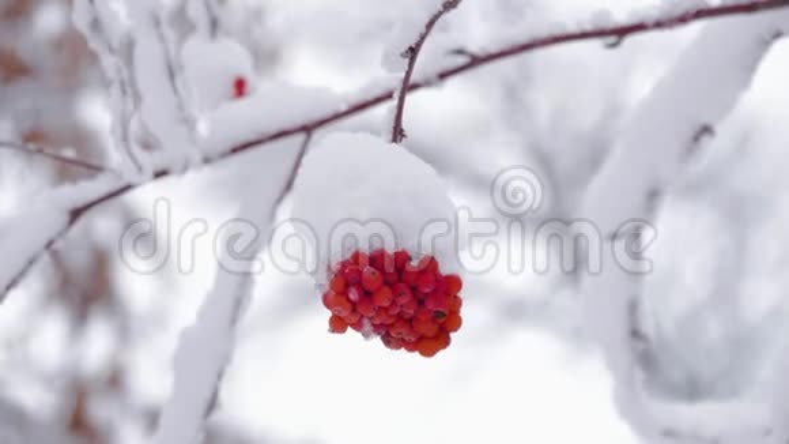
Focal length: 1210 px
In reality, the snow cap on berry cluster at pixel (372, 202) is 7.8 centimetres wide.
